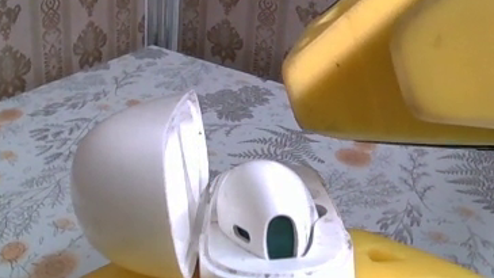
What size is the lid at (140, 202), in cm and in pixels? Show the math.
True size ≈ 2.2 cm
Opposite edges: (140, 105), (140, 273)
Apparent size = 273 - 105 = 168 px
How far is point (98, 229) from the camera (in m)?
0.064
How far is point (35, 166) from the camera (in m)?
0.514
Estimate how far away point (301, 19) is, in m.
0.789
